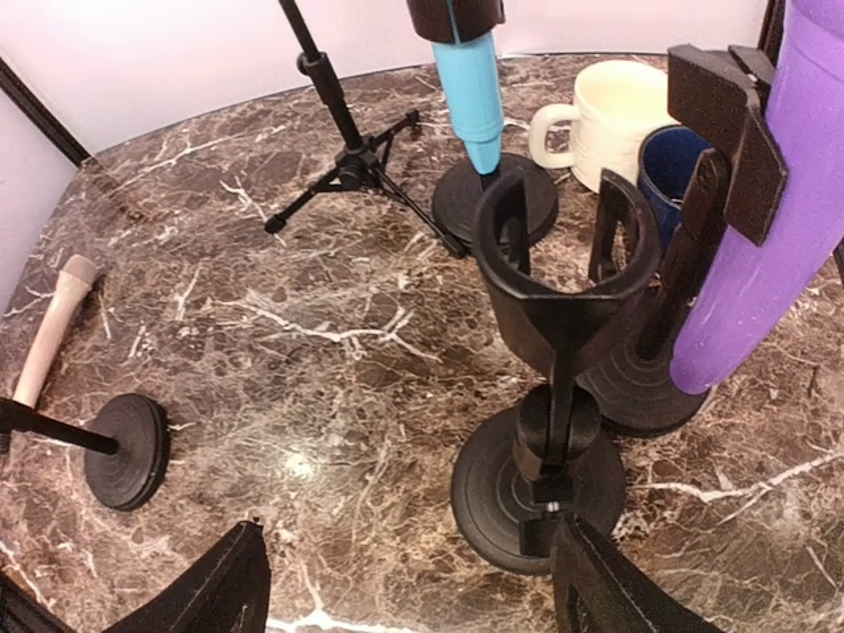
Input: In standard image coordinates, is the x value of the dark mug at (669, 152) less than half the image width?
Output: No.
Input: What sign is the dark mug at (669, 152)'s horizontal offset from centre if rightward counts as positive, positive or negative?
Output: Positive.
